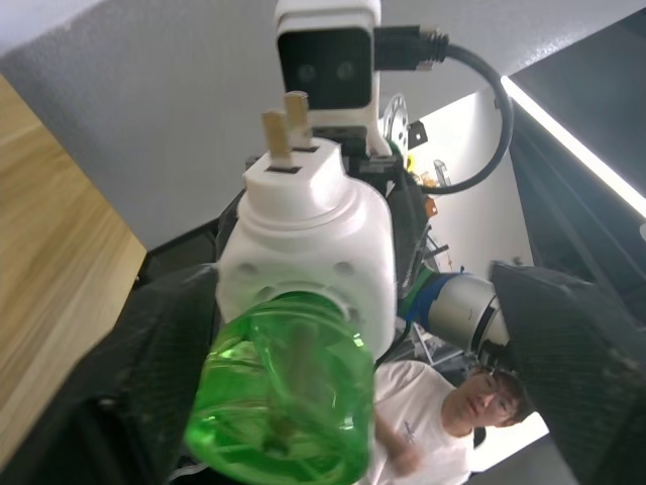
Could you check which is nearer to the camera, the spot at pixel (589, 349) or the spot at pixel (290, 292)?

spot at pixel (589, 349)

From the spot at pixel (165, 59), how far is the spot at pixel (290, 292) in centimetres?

64

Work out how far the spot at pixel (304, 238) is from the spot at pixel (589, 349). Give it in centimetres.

6

